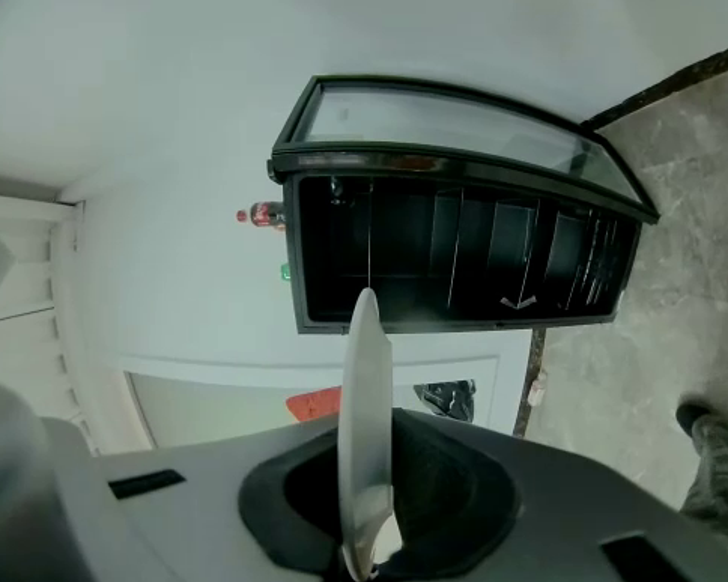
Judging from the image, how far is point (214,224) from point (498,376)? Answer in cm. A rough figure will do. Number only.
139
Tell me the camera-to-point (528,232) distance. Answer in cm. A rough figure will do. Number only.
74
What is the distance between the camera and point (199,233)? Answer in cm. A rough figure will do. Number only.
80
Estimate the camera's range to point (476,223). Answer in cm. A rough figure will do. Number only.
73
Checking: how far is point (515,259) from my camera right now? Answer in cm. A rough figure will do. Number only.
77
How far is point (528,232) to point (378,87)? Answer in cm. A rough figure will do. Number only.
73
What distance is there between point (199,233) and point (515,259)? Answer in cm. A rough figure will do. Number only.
124
